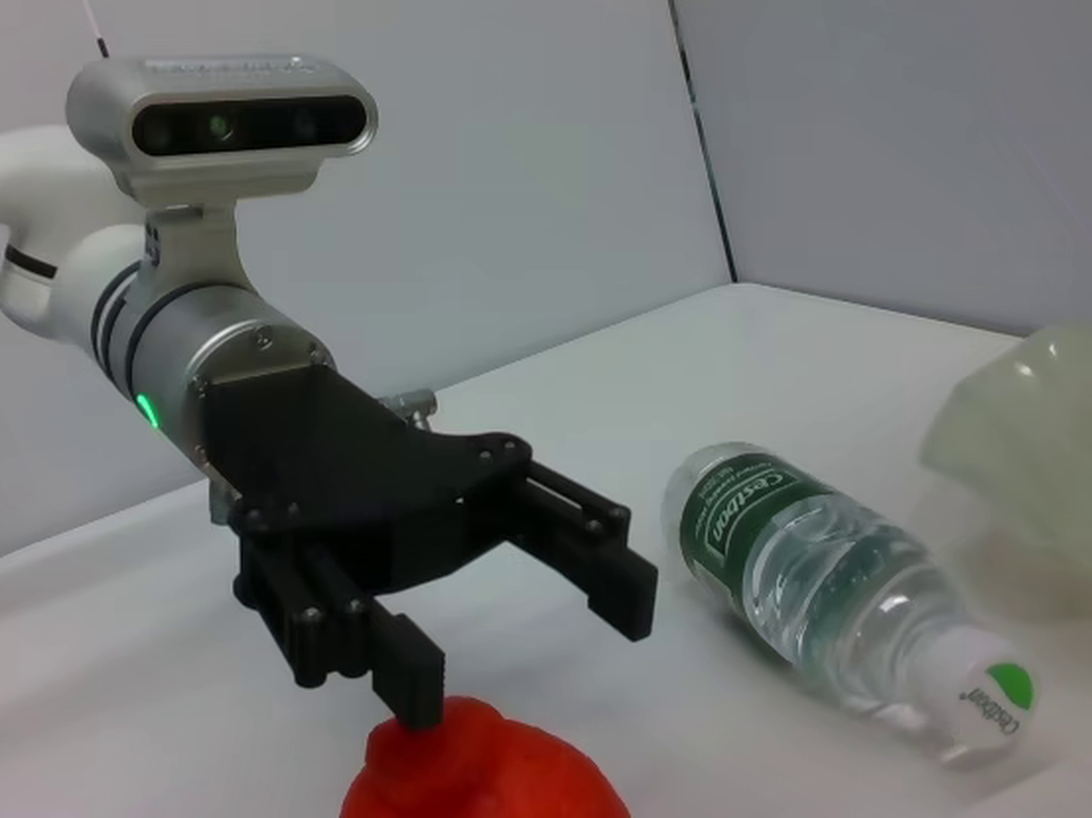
Of the white cap and the bottle at (x=830, y=582), the camera is farther from the bottle.
A grasp on the bottle at (x=830, y=582) requires a jaw opening of about 0.06 metres.
The distance of the white cap at (x=970, y=681) from the bottle at (x=830, y=582) is about 0.06 metres.
